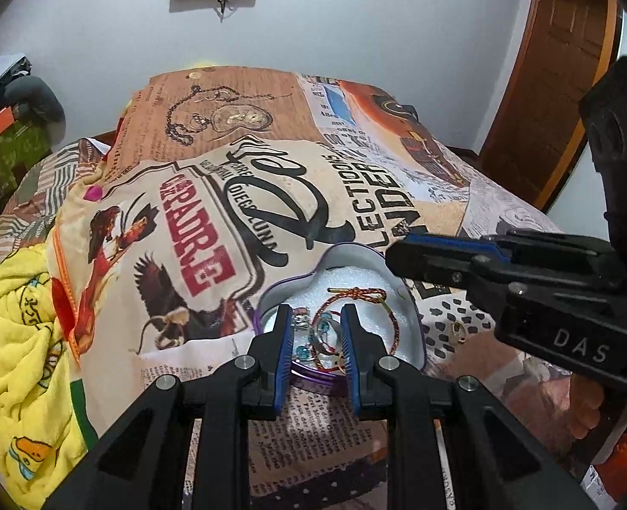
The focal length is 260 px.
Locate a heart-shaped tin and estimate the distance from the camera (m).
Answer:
(408,313), 0.157 m

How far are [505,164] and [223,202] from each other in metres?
2.200

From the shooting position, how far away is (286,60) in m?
1.086

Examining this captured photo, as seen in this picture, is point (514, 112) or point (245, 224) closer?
point (245, 224)

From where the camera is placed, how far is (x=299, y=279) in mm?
163

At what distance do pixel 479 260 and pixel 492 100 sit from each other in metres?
2.360

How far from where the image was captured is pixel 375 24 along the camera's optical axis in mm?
991

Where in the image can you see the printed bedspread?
(275,176)

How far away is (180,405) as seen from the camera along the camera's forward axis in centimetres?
6.2

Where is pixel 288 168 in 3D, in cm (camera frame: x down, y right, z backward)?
(-9.1, -2.7, -26.6)

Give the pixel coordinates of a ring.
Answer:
[458, 333]

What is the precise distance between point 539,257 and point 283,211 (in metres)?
0.193

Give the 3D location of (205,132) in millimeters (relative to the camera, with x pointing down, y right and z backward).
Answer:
(-227, -205, -425)

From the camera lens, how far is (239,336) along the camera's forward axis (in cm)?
16.0

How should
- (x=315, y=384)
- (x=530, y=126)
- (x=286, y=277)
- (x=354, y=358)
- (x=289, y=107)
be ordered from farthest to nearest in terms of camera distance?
1. (x=530, y=126)
2. (x=289, y=107)
3. (x=286, y=277)
4. (x=315, y=384)
5. (x=354, y=358)

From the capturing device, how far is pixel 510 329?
0.060 meters

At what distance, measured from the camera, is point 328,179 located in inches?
10.20

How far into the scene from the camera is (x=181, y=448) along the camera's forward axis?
5.2 centimetres

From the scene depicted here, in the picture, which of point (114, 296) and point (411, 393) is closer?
point (411, 393)

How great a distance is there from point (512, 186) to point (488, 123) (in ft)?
1.890
